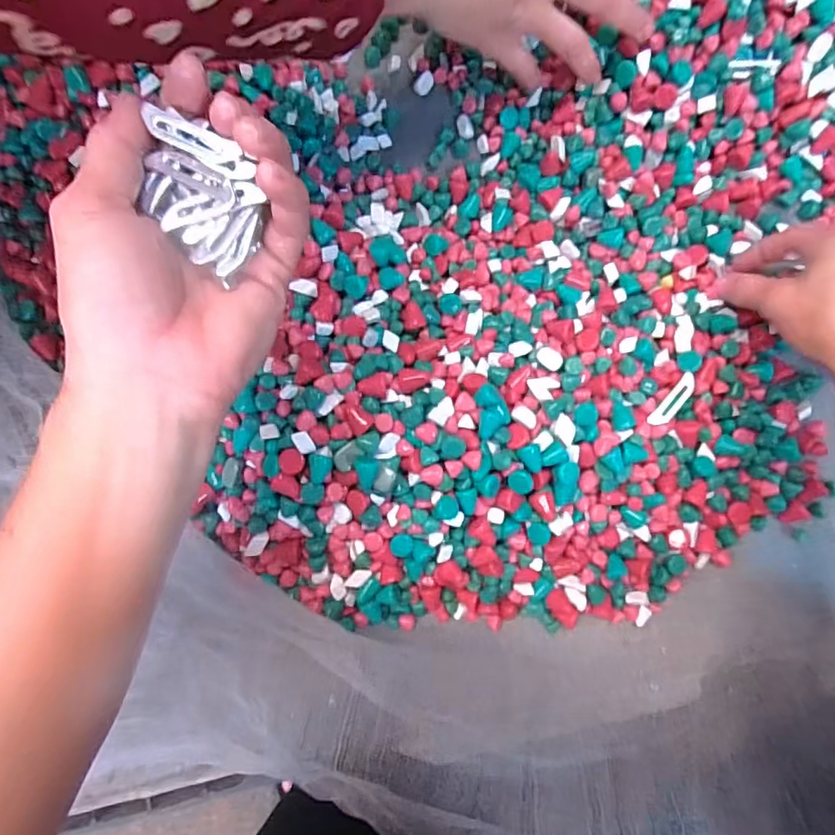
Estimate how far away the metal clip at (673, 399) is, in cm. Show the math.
Opposite edges: (693, 374), (650, 425)
Physical size ~ 4.1 cm
Apparent size = sqrt((693 - 650)**2 + (425 - 374)**2) = 67 px
Focal length ~ 550 px
Depth = focal length * physical size / apparent size = 550 * 4.1 / 67 = 33.7 cm
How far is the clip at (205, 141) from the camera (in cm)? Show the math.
Opposite edges: (140, 111), (255, 170)
Physical size ~ 4.7 cm
Apparent size = sqrt((255 - 140)**2 + (170 - 111)**2) = 129 px
Depth = focal length * physical size / apparent size = 550 * 4.7 / 129 = 20.0 cm
